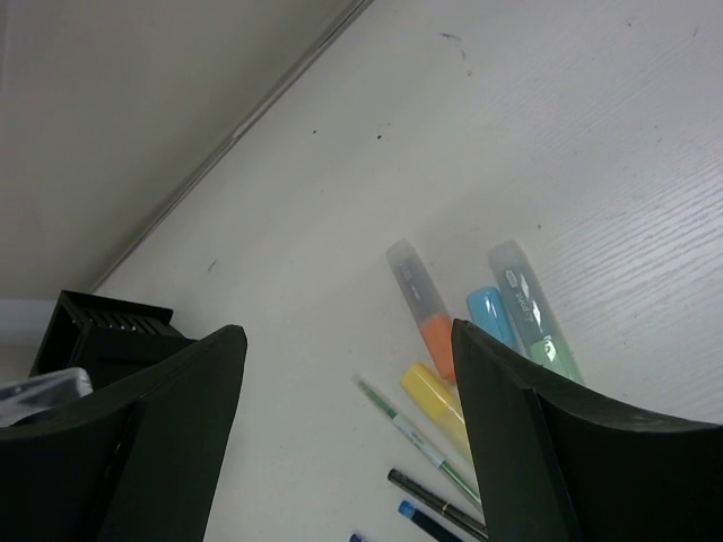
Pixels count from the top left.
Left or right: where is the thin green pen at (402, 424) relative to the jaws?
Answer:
Right
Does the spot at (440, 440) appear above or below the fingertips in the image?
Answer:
Below
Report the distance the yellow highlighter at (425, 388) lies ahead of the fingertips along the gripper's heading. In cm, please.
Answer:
6 cm
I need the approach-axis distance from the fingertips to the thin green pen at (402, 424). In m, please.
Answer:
0.05 m
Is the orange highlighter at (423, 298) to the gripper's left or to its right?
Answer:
Right
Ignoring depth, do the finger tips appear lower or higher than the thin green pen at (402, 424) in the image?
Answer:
Higher
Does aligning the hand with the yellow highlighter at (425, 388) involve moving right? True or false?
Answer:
True
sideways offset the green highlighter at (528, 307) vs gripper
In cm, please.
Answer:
Right by 11 cm
